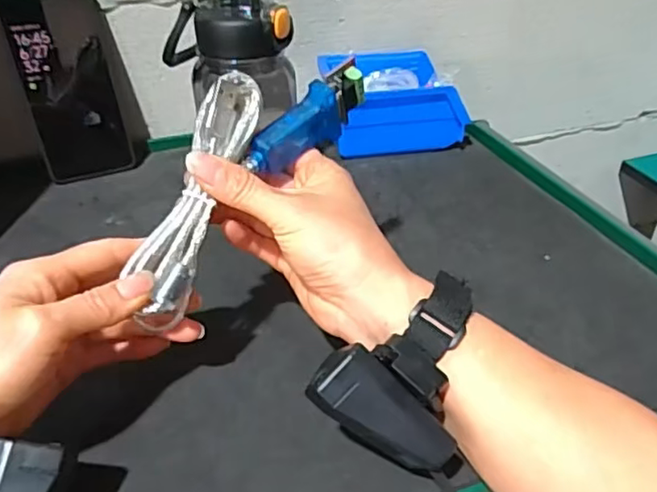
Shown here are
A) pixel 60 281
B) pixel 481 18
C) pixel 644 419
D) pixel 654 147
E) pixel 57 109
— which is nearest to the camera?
pixel 644 419

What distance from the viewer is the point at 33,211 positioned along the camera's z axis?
0.540 metres

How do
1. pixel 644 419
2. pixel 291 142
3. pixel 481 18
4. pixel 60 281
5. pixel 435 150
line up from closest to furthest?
pixel 644 419 < pixel 60 281 < pixel 291 142 < pixel 435 150 < pixel 481 18

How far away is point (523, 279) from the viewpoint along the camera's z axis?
0.444 m

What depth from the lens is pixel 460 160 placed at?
62.0 cm

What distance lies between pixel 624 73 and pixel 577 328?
0.566 meters

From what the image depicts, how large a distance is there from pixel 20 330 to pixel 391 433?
17.0 centimetres

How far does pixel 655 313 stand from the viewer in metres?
0.414

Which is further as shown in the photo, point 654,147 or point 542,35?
point 654,147

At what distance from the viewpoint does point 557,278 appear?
17.61 inches

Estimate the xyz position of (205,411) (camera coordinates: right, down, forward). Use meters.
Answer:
(-0.072, 0.098, 0.356)

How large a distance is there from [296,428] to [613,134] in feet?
2.427

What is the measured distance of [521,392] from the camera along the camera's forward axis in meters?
0.279

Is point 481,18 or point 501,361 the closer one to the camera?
point 501,361

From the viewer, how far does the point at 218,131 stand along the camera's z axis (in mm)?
336

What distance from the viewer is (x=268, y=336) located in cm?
40.7

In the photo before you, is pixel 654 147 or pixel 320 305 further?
pixel 654 147

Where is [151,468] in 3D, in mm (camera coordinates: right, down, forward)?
(-93, 118, 321)

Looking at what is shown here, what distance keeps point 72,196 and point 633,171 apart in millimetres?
769

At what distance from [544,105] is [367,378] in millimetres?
641

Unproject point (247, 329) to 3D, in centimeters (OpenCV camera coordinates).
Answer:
(-5.5, 5.8, 41.4)

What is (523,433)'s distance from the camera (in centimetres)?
27.4

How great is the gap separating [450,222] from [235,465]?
28.5cm
